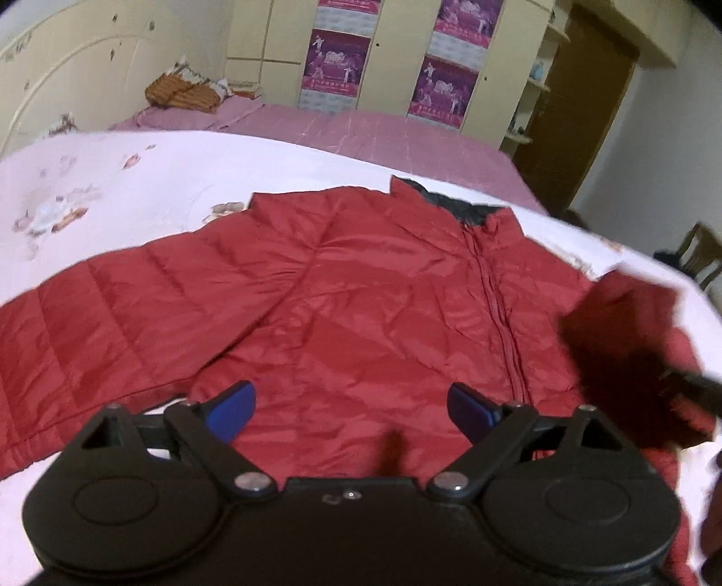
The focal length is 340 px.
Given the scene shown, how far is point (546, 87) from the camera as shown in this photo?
6.285 feet

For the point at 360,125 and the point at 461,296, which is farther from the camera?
the point at 360,125

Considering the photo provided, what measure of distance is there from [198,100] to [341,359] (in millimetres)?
1686

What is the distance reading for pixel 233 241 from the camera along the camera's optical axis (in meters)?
0.279

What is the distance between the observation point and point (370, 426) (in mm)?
195

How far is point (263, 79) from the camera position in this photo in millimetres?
1930

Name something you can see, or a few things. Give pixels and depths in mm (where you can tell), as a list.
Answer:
- cream headboard (68, 77)
- red quilted jacket (361, 293): 272 mm
- white floral sheet (113, 189): 321 mm
- brown door (587, 113): 2079 mm
- wooden chair (700, 253)
- pink bedspread (384, 135): 1455 mm

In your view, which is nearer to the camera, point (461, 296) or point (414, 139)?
point (461, 296)

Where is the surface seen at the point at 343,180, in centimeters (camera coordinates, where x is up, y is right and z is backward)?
(17.1, -1.4, -43.7)

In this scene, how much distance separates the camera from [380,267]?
30.1cm

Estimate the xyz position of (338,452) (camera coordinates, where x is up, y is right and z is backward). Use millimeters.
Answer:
(-84, -9, -180)

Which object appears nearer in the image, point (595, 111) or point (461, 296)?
point (461, 296)

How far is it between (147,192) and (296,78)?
2165mm

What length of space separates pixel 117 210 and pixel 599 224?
3441 mm

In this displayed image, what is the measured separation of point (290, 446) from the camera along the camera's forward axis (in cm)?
17.7

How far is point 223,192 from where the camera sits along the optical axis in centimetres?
36.0

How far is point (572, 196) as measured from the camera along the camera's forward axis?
2726 millimetres

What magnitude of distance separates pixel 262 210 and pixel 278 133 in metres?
1.232
